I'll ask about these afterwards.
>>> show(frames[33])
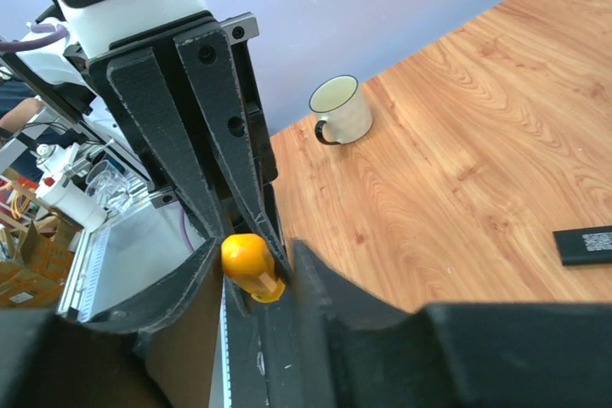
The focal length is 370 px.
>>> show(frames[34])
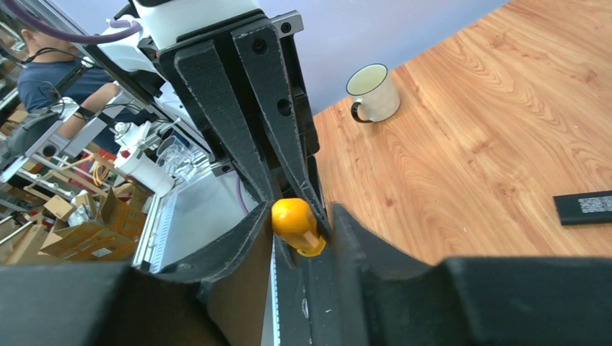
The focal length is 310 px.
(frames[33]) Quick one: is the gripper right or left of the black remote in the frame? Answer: left
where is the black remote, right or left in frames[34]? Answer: right
